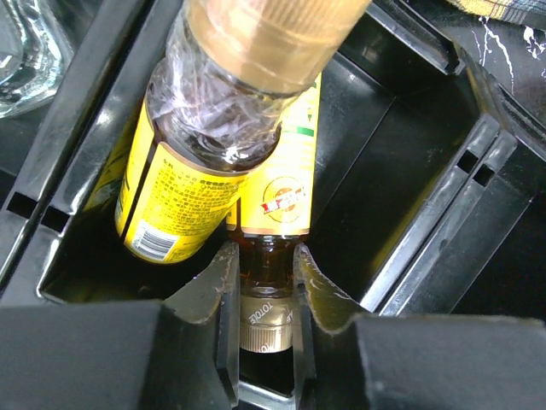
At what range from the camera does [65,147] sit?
100 mm

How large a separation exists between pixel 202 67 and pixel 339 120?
124mm

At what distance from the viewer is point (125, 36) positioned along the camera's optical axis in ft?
0.311

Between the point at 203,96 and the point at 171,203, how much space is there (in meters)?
0.037

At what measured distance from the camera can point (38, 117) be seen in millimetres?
169

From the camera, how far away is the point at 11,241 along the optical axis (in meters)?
0.103

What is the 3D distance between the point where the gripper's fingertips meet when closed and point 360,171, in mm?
75

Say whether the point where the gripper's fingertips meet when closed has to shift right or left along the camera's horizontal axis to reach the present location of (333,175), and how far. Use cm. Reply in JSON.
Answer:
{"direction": "right", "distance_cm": 3.7}

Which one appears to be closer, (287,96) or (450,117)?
(287,96)

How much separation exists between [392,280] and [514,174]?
133 mm

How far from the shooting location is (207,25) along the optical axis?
7.0 cm

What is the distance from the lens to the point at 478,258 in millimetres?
225

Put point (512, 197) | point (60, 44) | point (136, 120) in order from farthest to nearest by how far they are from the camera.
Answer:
point (512, 197) > point (60, 44) > point (136, 120)

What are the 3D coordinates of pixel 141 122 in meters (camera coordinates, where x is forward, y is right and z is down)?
(0.095, -0.038, -0.025)

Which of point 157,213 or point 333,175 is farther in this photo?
point 333,175

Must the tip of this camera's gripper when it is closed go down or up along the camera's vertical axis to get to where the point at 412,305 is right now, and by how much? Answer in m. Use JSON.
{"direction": "down", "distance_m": 0.047}

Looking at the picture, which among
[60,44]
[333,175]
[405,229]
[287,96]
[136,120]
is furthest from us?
[333,175]

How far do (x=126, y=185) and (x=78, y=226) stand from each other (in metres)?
0.023

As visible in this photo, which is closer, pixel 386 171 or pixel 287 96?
pixel 287 96

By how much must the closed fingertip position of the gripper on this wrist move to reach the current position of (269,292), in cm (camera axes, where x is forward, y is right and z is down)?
(-1.9, 0.0, 1.4)

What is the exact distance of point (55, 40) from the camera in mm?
148

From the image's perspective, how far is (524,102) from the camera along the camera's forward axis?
7.97 inches

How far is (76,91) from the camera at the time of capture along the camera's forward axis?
0.315ft

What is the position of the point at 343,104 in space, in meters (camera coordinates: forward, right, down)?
(0.185, 0.039, -0.058)

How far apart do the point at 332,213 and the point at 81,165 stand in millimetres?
131

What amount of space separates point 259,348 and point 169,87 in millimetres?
99

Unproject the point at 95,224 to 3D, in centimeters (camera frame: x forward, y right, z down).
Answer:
(12.6, -6.8, 0.6)
